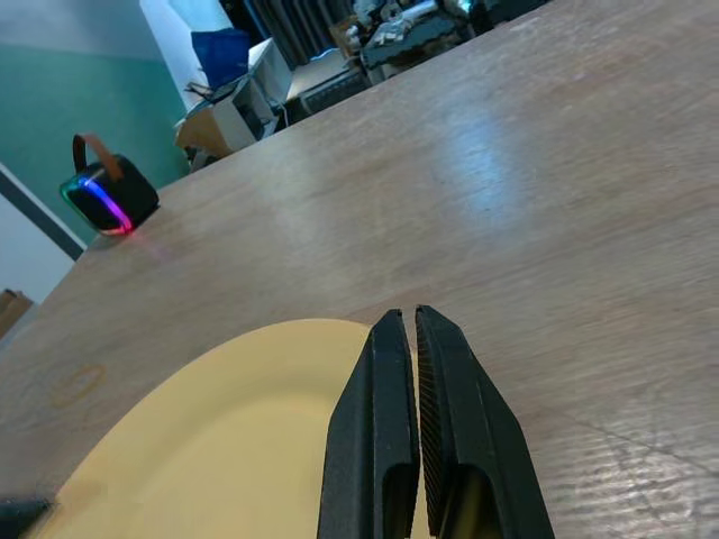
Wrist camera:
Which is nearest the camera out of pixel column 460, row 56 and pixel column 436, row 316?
Pixel column 436, row 316
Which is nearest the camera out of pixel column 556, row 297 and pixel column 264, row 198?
Pixel column 556, row 297
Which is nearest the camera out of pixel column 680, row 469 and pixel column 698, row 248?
Pixel column 680, row 469
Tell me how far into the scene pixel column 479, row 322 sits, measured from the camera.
Around 218 mm
